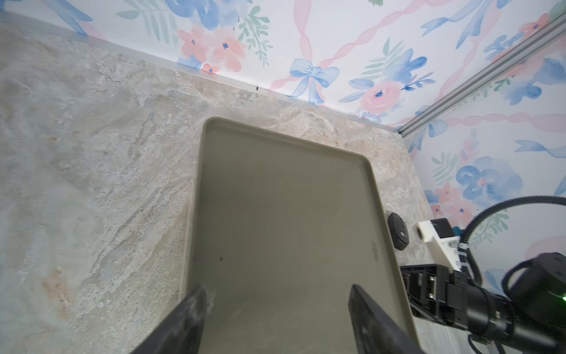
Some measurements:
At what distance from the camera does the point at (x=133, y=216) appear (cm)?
Its depth is about 29.4 cm.
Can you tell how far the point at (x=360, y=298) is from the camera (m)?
0.082 m or so.
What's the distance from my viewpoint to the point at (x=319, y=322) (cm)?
15.2 cm or so.
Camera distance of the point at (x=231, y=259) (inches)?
That's 5.5 in.
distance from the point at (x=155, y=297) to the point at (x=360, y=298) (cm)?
29.5 cm
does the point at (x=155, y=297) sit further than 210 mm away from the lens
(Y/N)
Y
